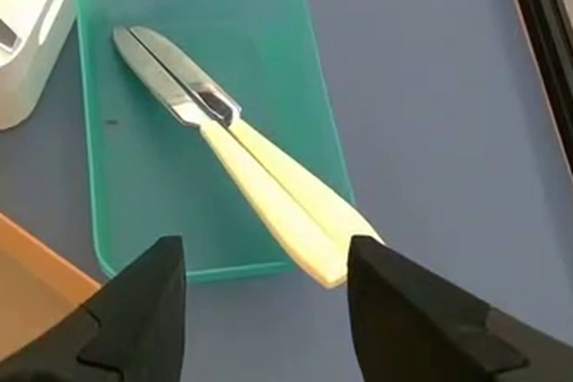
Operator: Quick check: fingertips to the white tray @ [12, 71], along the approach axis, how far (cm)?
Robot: 18.4
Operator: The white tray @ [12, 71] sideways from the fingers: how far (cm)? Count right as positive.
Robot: -10.8
